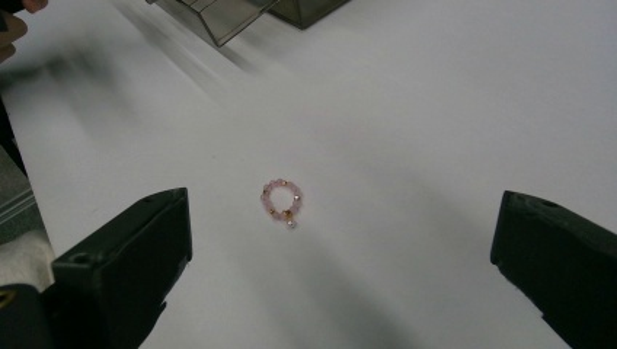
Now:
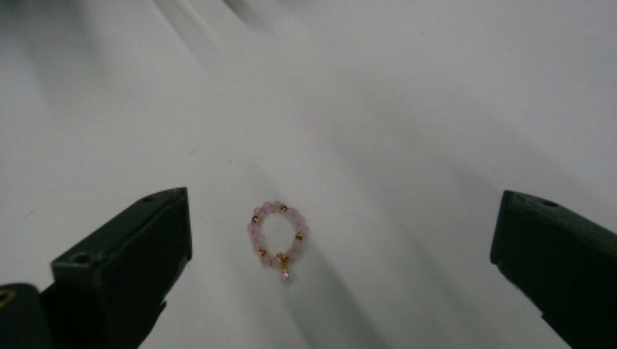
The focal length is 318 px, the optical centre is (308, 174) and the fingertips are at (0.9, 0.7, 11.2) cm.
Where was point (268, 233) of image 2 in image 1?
[275, 200]
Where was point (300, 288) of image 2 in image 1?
[300, 233]
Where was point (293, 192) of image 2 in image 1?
[290, 172]
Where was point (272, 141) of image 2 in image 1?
[273, 143]
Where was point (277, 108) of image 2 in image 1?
[274, 122]
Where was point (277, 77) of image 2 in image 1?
[272, 103]
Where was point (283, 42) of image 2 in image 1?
[273, 80]
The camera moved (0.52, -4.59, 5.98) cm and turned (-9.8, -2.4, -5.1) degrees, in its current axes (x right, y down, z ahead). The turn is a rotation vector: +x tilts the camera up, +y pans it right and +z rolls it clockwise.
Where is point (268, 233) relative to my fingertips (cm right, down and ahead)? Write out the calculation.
Same point in image 1: (275, 200)
Lens distortion: small
Without the rotation = (275, 200) rotated by (9.8, 2.4, 5.1) degrees = (289, 143)
Parallax in y = 143 − 233 = -90 px
Pixels from centre = 143 − 174 = -31 px
Depth = (focal length × move down − pixels from centre × move ahead) ÷ parallax = (318 × (-4.59) − (-31) × 5.98) ÷ (-90) = (-1459.62 − (-185.38)) ÷ (-90) = -1274.24 ÷ (-90) = 14.2 cm
Right of the camera = (x − centre x) × depth ÷ focal length = (268 − 308) × 14.2 ÷ 318 = -1.8 cm
Down from the camera = (y − centre y) × depth ÷ focal length = (233 − 174) × 14.2 ÷ 318 = 2.6 cm
From the fingertips = (right, down, depth) − fingertips = (-1.8, 2.6, 14.2) − (0.9, 0.7, 11.2) = (-2.7, 1.9, 3.0) cm
Between the fingers? no
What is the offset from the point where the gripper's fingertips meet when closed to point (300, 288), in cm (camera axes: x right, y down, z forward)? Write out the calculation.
Same point in image 1: (300, 233)
Lens distortion: small
Without the rotation = (300, 233) rotated by (9.8, 2.4, 5.1) degrees = (311, 178)
Parallax in y = 178 − 288 = -110 px
Pixels from centre = 178 − 174 = 4 px
Depth = (focal length × move down − pixels from centre × move ahead) ÷ parallax = (318 × (-4.59) − 4 × 5.98) ÷ (-110) = (-1459.62 − 23.92) ÷ (-110) = -1483.54 ÷ (-110) = 13.5 cm
Right of the camera = (x − centre x) × depth ÷ focal length = (300 − 308) × 13.5 ÷ 318 = -0.3 cm
Down from the camera = (y − centre y) × depth ÷ focal length = (288 − 174) × 13.5 ÷ 318 = 4.8 cm
From the fingertips = (right, down, depth) − fingertips = (-0.3, 4.8, 13.5) − (0.9, 0.7, 11.2) = (-1.2, 4.1, 2.3) cm
Between the fingers? no
